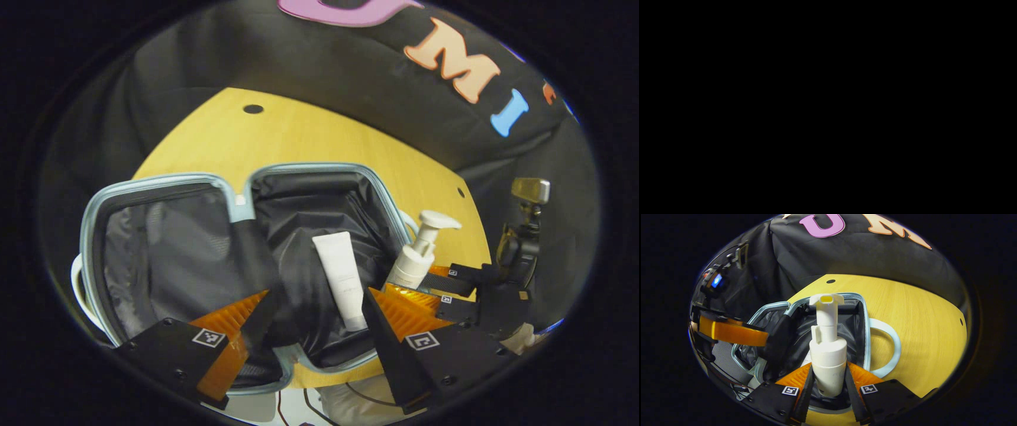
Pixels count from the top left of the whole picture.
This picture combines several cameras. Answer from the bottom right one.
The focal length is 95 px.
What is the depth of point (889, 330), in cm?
18.3
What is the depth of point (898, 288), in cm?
36.8
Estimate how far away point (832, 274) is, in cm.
64.9
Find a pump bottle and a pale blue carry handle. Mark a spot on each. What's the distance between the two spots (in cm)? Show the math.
Pump bottle: at (828, 352), depth ≈ 8.8 cm
Pale blue carry handle: at (890, 346), depth ≈ 21.7 cm
Offset across the image ≈ 17.5 cm
Depth offset = 21.7 - 8.8 = 12.9 cm
Total distance = √(offset across the image² + depth offset²) = √(17.5² + 12.9²) = 21.7 cm
